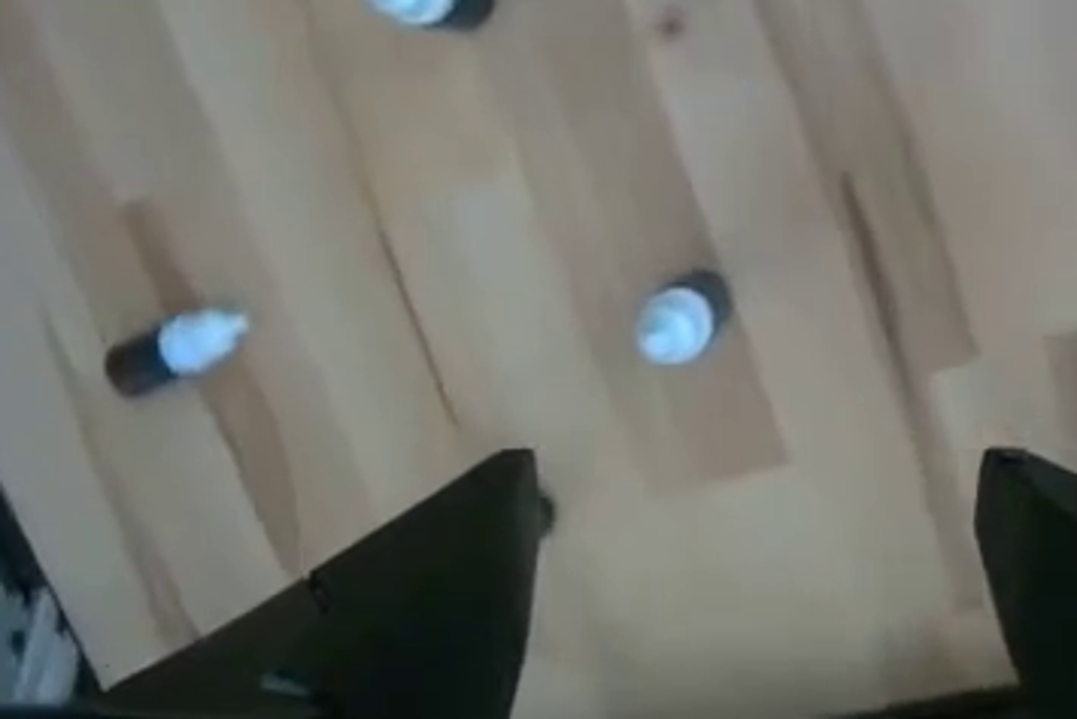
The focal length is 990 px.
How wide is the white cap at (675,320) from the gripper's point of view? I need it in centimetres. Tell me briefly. To grasp the white cap at (675,320), the gripper must open about 1.9 cm.
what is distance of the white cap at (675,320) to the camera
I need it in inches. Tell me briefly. From the viewpoint of this photo, the white cap at (675,320) is 9.4 in away.
